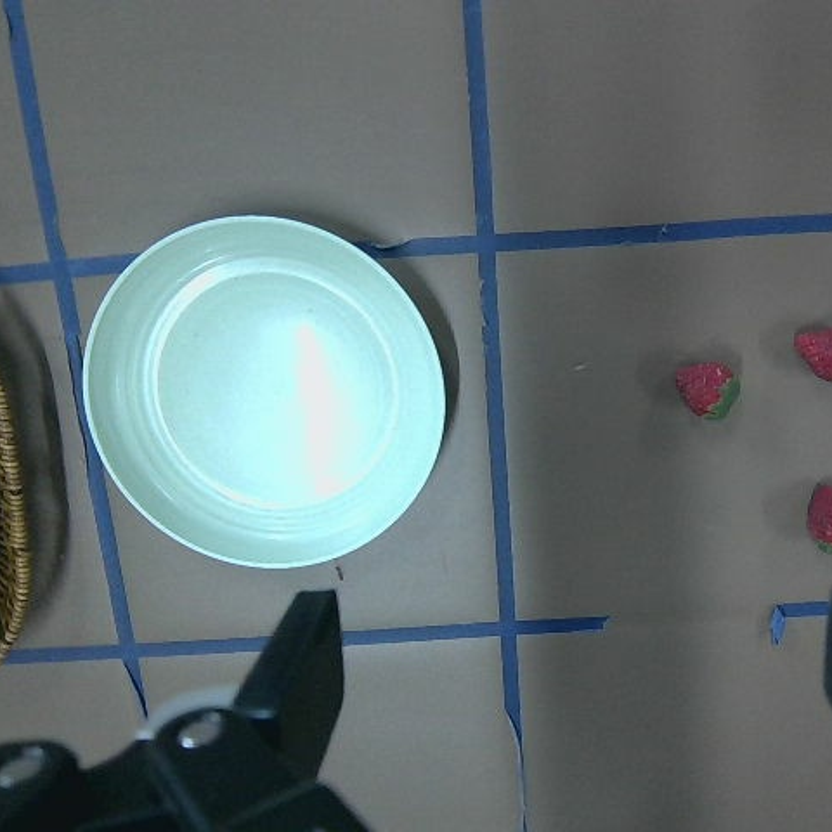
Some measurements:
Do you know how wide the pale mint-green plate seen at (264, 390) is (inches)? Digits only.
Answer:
7.9
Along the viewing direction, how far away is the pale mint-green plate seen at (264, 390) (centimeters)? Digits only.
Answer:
46.5
